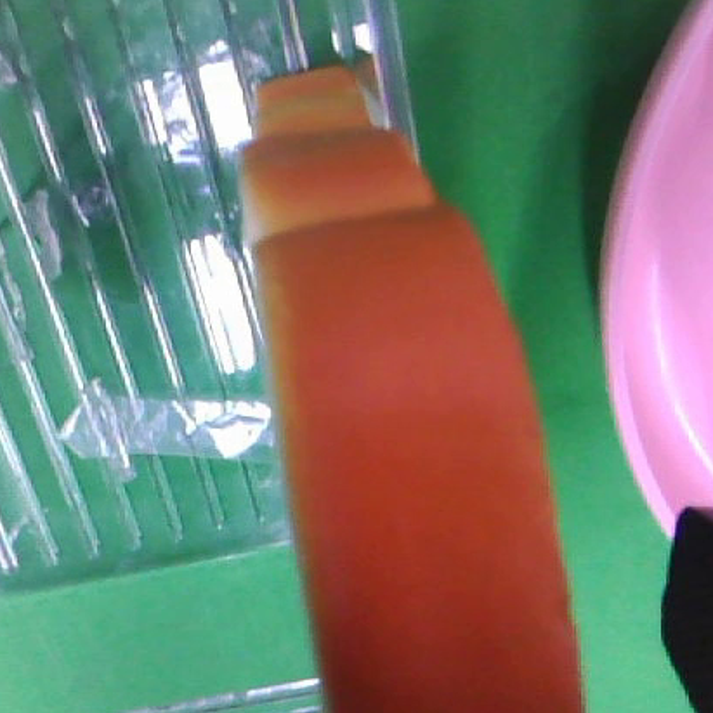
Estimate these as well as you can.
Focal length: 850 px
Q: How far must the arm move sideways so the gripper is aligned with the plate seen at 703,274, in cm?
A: right: 8.4
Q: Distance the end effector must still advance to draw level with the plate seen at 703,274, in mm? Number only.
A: 80
